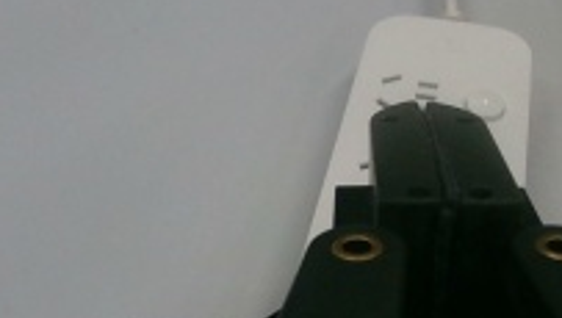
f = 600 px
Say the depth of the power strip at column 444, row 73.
About 23.3 centimeters

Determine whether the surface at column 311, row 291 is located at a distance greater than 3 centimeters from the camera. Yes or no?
Yes

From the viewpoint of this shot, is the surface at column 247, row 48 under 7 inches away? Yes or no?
No

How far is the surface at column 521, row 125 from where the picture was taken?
About 21.2 centimeters

